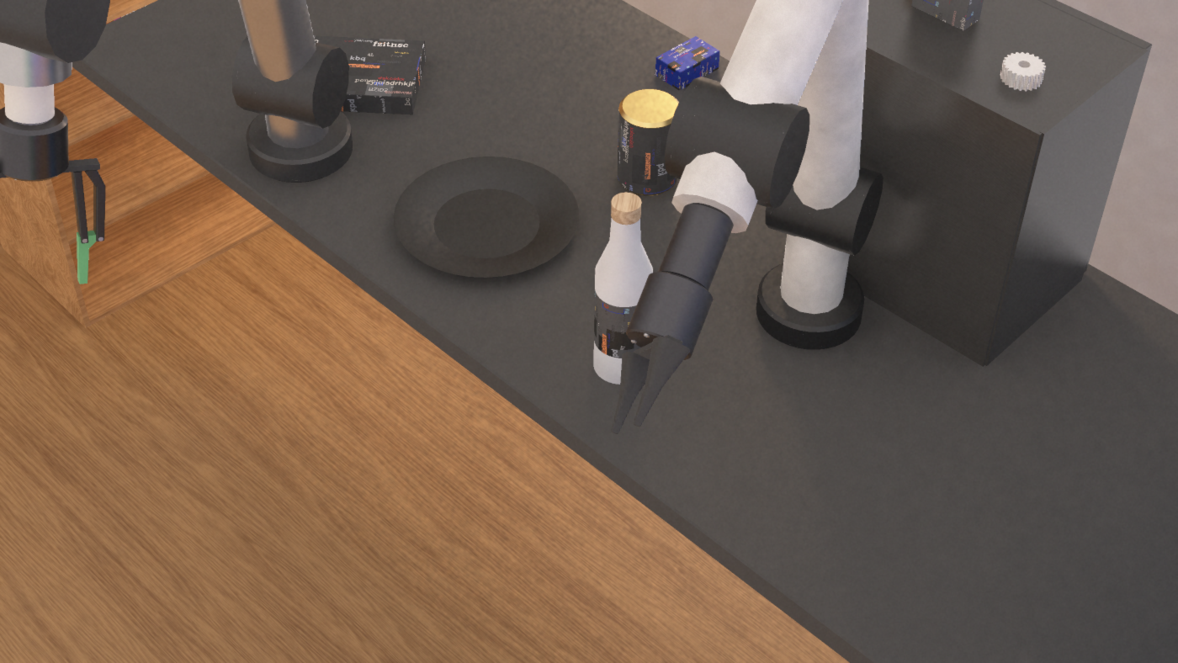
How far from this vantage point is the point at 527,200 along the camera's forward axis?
2.043 m

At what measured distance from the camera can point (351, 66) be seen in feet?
7.194

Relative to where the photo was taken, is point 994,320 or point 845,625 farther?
point 994,320

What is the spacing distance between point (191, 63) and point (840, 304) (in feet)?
3.079

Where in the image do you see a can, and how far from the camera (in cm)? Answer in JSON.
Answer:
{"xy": [644, 141], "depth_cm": 199.6}

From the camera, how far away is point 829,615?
1618 millimetres

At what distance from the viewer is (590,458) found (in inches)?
70.16

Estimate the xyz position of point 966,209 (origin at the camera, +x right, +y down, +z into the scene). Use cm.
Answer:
(38.9, -12.5, 175.3)

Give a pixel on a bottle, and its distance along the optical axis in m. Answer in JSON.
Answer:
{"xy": [618, 286], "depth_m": 1.734}

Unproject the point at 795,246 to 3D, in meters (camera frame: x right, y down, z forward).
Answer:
(0.220, -0.090, 1.813)

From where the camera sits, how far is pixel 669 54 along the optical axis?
221.6 centimetres

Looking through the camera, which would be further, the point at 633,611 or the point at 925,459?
the point at 633,611

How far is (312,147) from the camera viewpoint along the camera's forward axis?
81.19 inches

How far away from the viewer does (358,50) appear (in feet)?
7.282

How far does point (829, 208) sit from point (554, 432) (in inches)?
14.68

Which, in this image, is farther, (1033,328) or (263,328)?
(263,328)

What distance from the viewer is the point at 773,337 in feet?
6.168

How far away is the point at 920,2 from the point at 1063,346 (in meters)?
0.414

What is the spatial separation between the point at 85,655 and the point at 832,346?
1.264 meters
